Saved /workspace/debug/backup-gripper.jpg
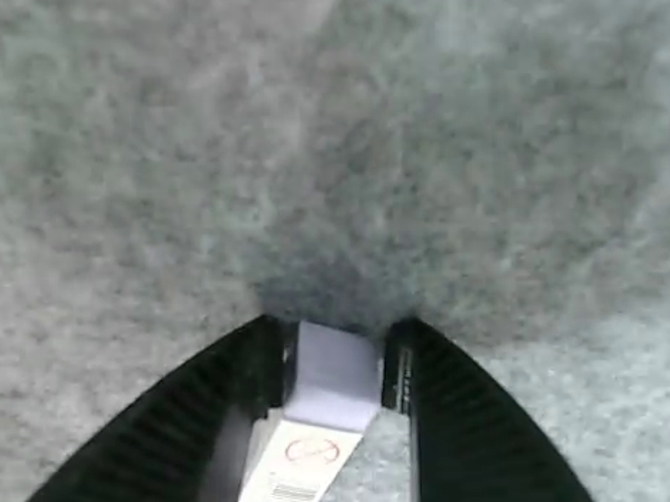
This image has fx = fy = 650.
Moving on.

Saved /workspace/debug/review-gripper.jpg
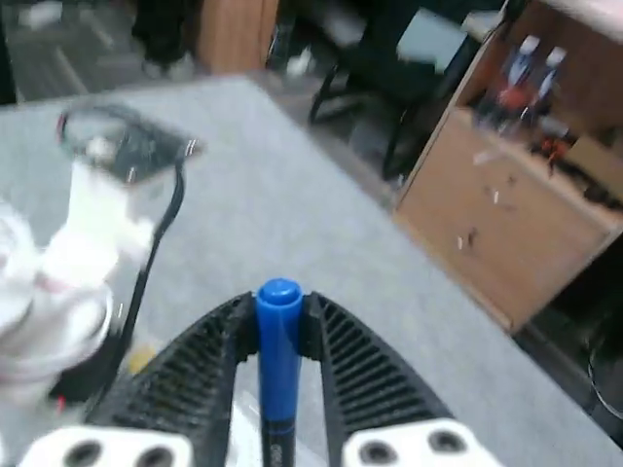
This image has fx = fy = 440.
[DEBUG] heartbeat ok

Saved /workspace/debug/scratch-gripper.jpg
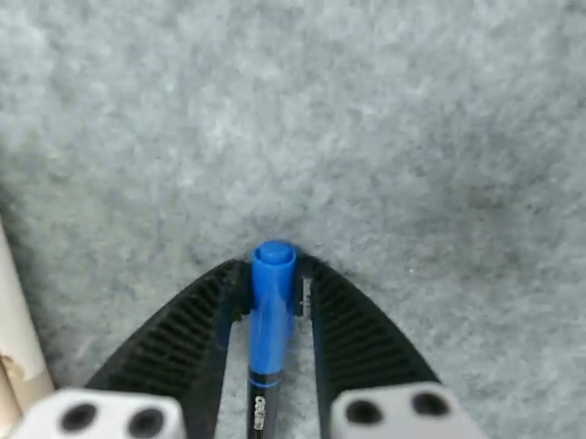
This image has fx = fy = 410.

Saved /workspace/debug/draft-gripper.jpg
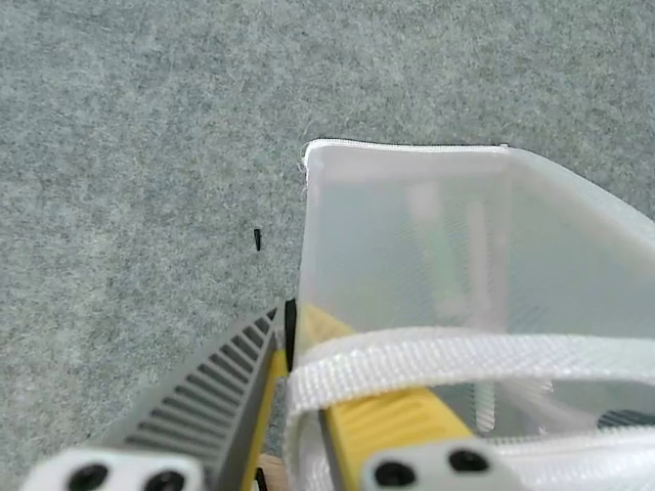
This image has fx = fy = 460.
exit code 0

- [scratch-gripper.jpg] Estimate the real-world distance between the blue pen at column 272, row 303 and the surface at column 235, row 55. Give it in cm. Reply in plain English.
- That's roughly 6.4 cm.
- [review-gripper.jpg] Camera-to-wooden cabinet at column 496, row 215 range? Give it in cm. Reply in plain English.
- Looks like 127.7 cm.
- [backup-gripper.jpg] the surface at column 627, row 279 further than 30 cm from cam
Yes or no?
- No
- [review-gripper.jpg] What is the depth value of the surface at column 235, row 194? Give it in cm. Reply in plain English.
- Its depth is about 57.2 cm.
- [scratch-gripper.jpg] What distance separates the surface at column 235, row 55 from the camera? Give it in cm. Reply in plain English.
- Its depth is about 8.9 cm.
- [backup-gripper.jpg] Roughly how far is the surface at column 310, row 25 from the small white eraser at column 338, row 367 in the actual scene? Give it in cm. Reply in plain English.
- Best guess: 7.0 cm.
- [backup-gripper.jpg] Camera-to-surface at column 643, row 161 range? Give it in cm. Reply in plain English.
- About 10.1 cm from the camera.
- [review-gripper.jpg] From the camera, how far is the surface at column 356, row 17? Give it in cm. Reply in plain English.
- Estimated at 237.4 cm.
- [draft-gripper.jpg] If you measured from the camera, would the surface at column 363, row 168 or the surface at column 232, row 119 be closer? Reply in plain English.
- The surface at column 363, row 168.
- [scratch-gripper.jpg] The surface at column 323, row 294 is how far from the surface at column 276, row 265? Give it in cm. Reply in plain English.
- Looks like 1.5 cm.
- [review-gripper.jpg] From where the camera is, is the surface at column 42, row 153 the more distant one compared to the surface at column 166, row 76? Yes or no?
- No
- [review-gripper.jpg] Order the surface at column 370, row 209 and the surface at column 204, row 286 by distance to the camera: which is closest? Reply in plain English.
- The surface at column 204, row 286, I think.
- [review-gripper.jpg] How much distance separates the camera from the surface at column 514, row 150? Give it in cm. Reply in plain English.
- Depth: 119.1 cm.
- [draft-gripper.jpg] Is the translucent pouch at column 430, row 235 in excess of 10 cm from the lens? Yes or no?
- Yes
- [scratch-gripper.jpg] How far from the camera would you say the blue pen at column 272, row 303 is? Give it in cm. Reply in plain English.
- Approximately 11.5 cm.
